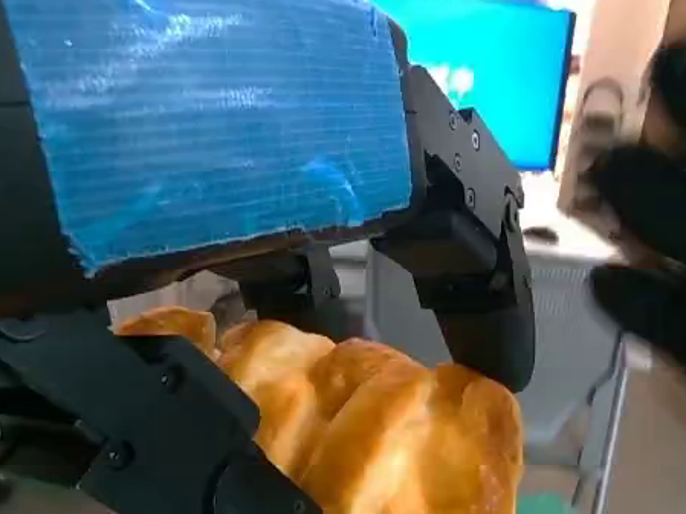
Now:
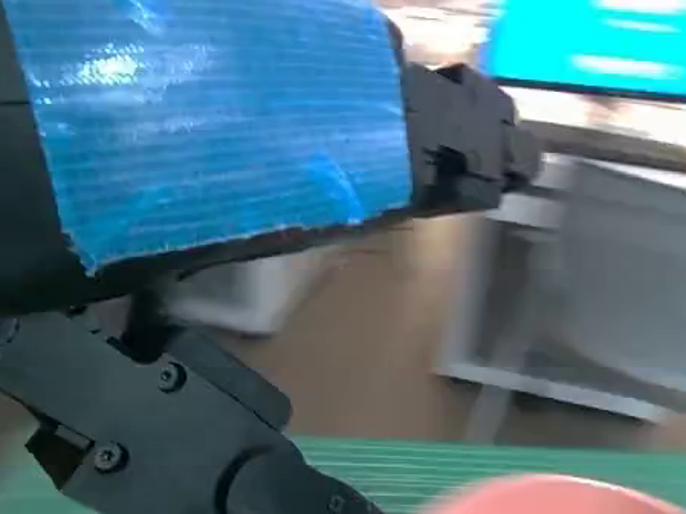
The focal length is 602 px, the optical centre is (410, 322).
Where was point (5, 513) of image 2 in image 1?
out of view
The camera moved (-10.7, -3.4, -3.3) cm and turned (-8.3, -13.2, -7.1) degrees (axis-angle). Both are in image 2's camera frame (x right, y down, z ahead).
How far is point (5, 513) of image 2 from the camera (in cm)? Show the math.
Match in image 1: out of view, so can't triangulate
Estimated depth ≈ 36.7 cm
